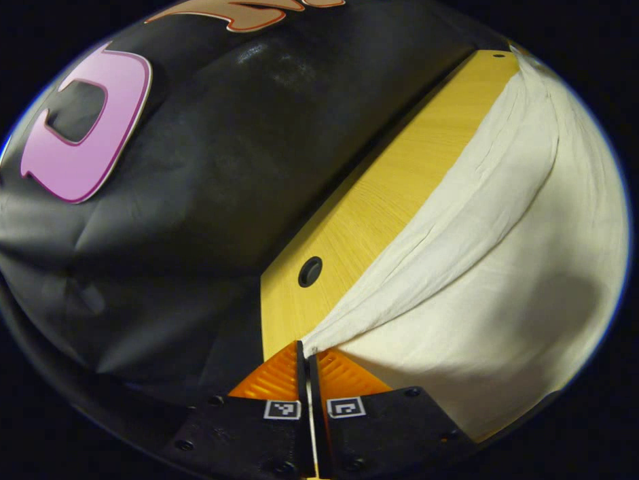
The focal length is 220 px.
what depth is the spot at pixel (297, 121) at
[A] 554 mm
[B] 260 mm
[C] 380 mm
[B]
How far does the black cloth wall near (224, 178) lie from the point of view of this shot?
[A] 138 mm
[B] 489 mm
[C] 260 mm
[C]
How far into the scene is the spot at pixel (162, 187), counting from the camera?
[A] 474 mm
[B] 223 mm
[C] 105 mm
[B]
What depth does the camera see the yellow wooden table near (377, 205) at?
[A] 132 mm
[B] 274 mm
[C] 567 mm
[B]
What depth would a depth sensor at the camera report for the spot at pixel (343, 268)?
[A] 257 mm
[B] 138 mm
[A]
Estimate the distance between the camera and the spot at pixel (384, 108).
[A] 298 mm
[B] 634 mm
[A]
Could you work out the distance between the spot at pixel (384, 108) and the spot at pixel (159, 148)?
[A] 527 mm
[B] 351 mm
[B]
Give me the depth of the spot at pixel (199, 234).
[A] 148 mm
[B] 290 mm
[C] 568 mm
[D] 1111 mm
[B]
